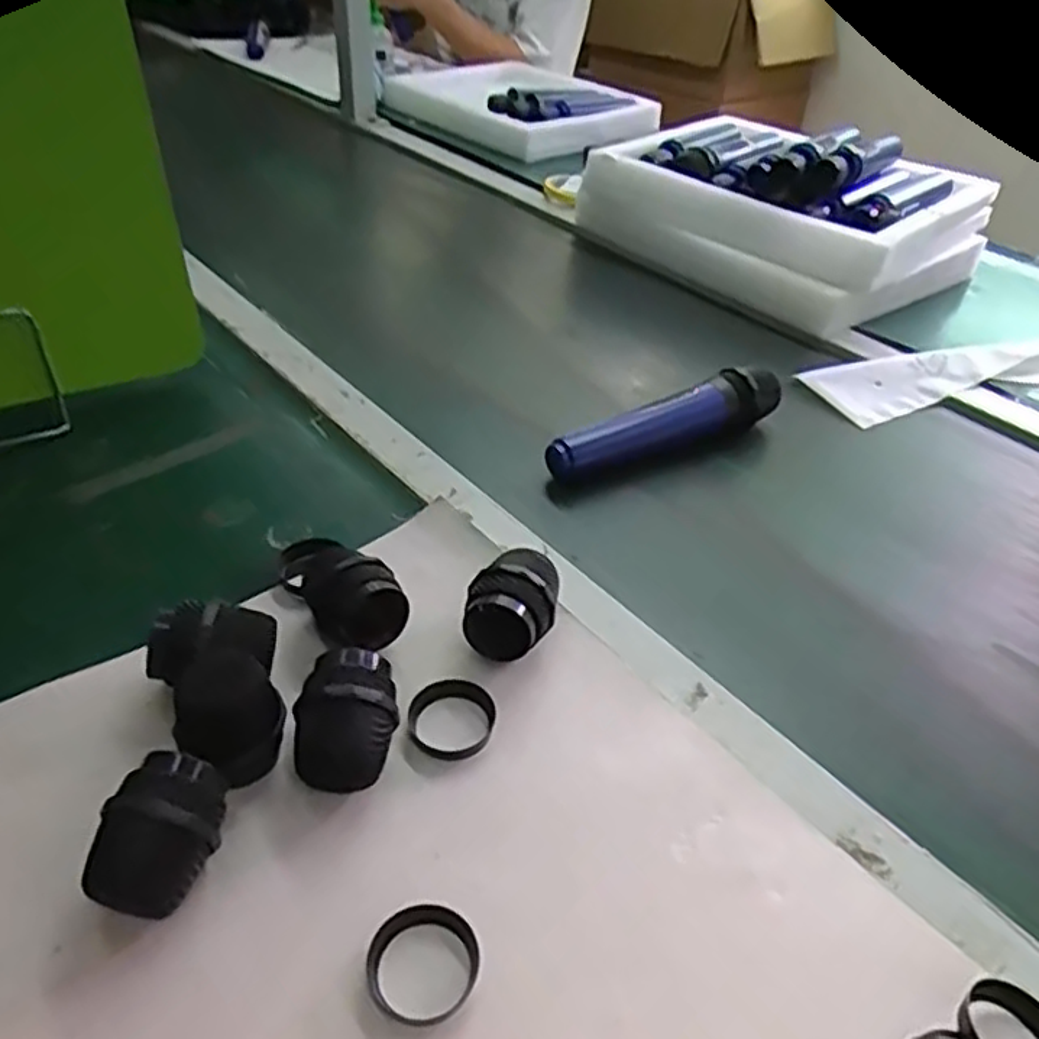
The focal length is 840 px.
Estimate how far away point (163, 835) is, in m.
0.334
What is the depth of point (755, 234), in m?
0.867
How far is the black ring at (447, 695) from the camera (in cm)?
42.9
